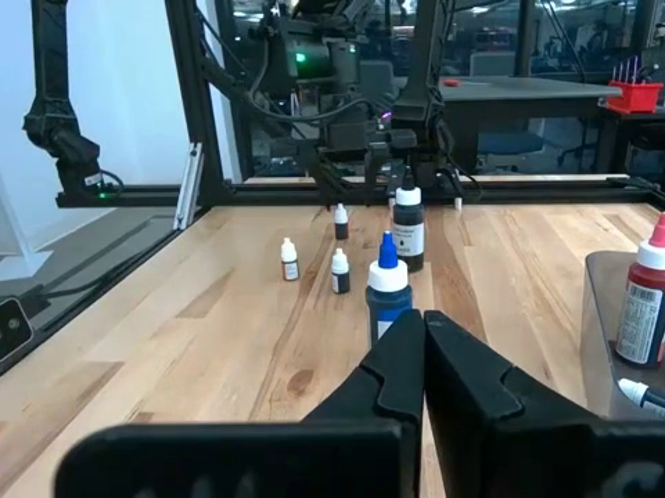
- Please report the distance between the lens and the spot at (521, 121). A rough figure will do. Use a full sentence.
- The spot at (521, 121) lies at roughly 1013 millimetres from the camera.
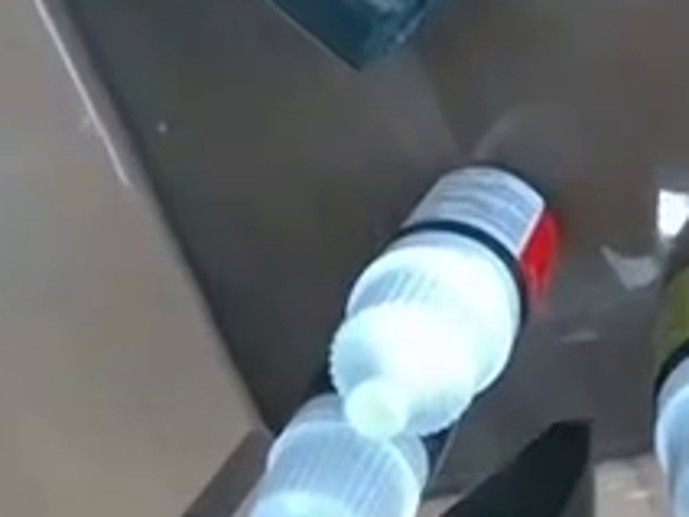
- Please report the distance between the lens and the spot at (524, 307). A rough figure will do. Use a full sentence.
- The spot at (524, 307) lies at roughly 118 millimetres from the camera.
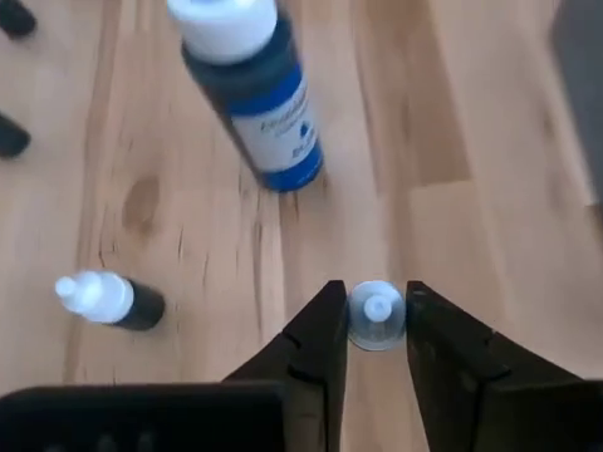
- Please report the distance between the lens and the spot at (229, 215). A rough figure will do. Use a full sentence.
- The spot at (229, 215) lies at roughly 190 millimetres from the camera.
